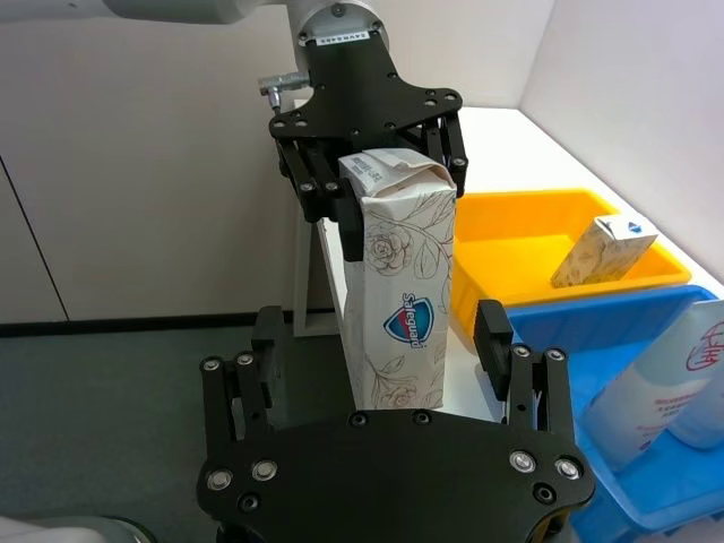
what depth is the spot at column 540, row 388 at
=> 14.8 centimeters or so.
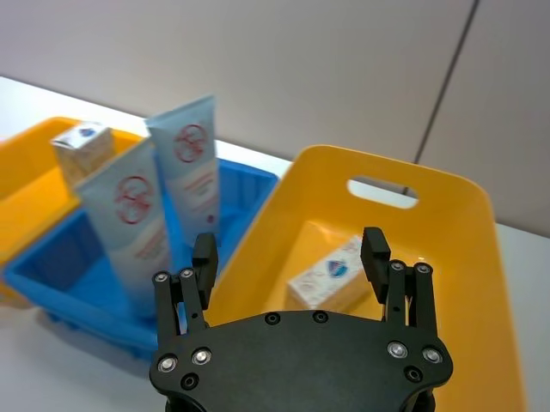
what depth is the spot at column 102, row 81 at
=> 62.0 centimeters or so.
